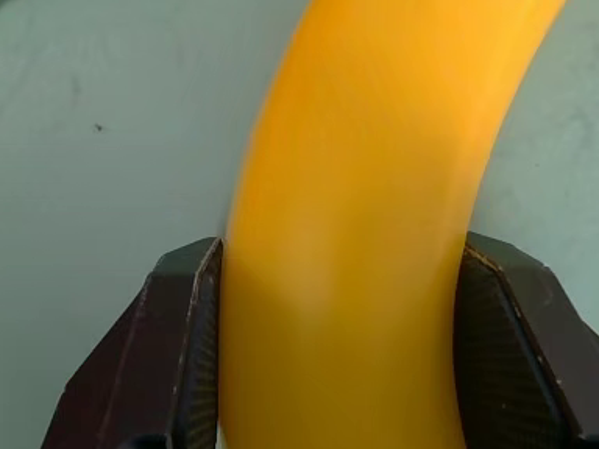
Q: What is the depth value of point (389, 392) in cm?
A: Approx. 8.0 cm.
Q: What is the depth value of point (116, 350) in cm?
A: Approx. 6.6 cm.
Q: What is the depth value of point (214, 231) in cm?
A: Approx. 10.5 cm.
